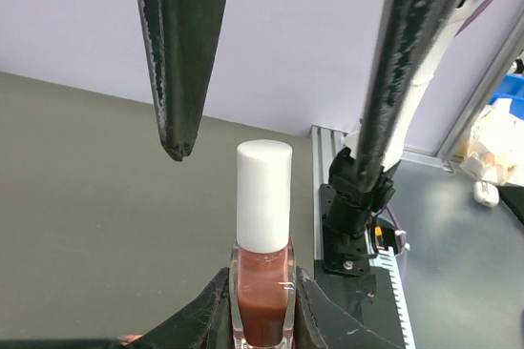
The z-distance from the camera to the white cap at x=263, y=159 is 98 mm.
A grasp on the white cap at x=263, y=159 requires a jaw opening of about 15 mm.
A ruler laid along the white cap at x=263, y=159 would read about 32 mm.
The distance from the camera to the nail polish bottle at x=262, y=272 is 111 mm.
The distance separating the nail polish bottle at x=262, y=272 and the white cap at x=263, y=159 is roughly 34 mm.
